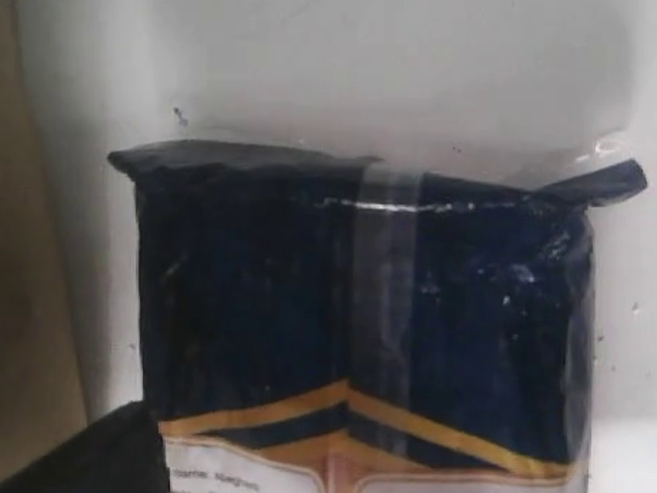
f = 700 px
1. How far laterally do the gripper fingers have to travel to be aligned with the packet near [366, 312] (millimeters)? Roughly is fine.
Roughly 11 millimeters to the left.
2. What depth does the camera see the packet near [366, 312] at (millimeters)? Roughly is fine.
The camera is 111 millimeters from the packet near [366, 312].
